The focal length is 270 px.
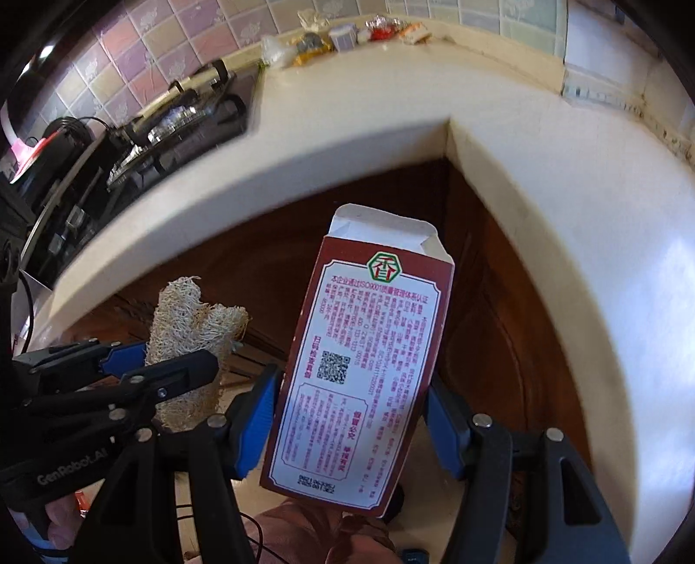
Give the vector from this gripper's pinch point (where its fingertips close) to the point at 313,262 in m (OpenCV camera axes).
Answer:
(-0.041, -0.075, 0.173)

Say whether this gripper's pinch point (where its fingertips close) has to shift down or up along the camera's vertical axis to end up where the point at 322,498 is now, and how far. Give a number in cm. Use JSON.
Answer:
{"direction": "down", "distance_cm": 5.6}

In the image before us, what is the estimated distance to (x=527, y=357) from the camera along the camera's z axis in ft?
0.530

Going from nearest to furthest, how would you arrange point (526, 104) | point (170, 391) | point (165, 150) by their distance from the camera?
1. point (170, 391)
2. point (526, 104)
3. point (165, 150)

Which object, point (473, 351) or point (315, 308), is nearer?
point (315, 308)

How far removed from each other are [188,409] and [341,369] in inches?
3.63

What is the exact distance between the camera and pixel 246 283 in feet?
0.999

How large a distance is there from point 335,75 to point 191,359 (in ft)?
1.016

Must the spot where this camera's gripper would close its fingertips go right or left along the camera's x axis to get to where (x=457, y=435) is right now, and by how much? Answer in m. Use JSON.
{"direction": "right", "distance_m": 0.033}

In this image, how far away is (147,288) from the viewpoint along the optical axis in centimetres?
23.8

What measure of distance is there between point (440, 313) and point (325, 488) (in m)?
0.094

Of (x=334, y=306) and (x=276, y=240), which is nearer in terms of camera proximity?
(x=334, y=306)

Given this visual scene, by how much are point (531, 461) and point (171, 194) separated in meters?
0.293

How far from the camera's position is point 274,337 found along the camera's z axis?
0.504m

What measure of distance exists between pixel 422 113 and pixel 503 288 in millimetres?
148

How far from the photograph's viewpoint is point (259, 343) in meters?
0.512

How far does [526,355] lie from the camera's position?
16.3cm

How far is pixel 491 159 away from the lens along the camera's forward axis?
0.412ft

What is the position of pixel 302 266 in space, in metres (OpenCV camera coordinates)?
(-0.053, -0.035, 0.306)

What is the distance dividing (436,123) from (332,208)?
11.3cm

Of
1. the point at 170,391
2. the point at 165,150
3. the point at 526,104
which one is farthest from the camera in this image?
the point at 165,150

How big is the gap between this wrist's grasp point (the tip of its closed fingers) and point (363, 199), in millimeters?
149

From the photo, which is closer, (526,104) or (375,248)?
(375,248)

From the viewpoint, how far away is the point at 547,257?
10.5cm

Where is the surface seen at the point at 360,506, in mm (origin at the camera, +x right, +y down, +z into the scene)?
(5, 95, 93)

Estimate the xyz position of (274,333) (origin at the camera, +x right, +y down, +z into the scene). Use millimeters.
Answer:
(-139, 71, 488)

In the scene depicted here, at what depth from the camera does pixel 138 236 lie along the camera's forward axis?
0.176m
